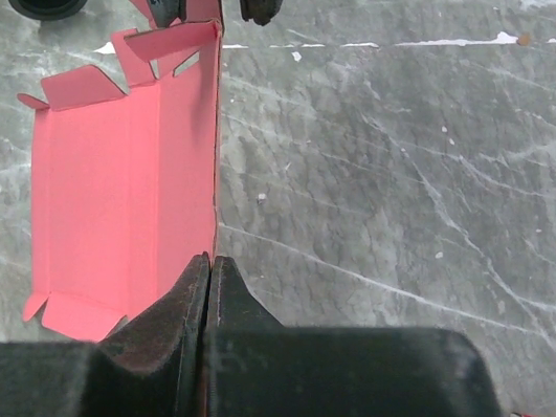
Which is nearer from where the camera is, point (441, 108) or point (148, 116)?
point (148, 116)

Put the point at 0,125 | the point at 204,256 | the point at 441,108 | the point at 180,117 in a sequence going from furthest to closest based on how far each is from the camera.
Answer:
the point at 441,108, the point at 0,125, the point at 180,117, the point at 204,256

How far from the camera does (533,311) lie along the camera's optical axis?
0.332 metres

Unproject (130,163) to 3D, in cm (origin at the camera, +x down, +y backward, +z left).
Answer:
(-2.4, -23.4, 7.8)

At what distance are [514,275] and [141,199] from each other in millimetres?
264

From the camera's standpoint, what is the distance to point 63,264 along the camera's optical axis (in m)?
0.267

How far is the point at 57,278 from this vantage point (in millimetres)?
271

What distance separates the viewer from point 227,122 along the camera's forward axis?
332 mm

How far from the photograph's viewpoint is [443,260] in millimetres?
331

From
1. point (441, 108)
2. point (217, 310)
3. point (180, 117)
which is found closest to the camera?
point (217, 310)

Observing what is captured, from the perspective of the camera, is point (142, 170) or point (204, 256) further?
point (142, 170)

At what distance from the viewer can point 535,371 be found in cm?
32.5

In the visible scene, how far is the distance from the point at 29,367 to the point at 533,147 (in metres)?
0.388

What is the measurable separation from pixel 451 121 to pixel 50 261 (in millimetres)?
299

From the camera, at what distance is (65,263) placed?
0.875ft

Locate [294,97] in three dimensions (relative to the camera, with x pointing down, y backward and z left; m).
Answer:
(-0.082, -0.341, -0.012)

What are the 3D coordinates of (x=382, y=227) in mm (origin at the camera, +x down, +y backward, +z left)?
(14, -331, -73)

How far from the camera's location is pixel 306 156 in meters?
0.334

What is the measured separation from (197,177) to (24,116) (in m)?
0.224

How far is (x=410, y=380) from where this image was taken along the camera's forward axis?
0.032 metres

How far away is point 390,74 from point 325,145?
0.076m

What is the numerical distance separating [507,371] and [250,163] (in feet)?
0.741
